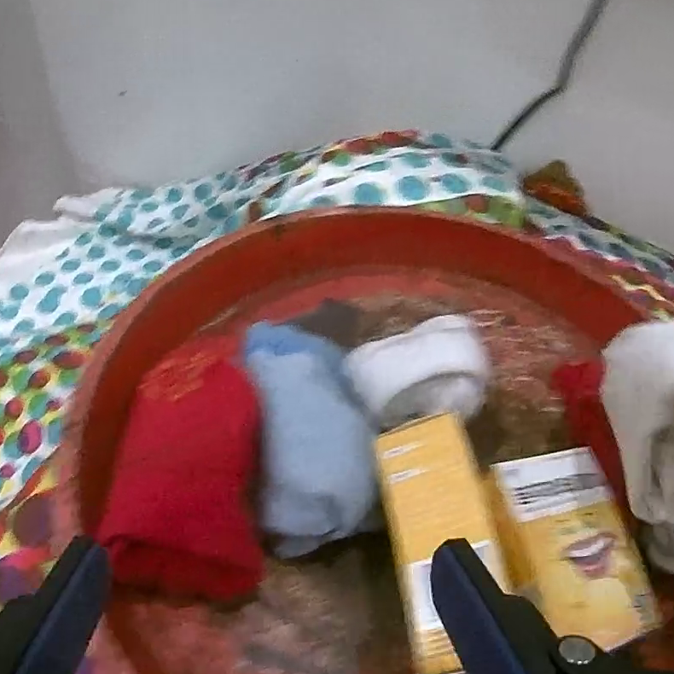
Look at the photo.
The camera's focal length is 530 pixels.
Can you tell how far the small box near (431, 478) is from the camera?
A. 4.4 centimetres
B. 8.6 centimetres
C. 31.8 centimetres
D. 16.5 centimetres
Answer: D
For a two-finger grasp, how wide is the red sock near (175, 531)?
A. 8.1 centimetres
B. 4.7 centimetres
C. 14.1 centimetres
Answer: B
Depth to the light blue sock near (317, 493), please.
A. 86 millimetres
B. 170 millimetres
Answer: B
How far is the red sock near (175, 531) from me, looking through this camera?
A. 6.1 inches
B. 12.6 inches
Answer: A
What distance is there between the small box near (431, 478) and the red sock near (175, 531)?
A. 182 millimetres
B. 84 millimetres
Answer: B
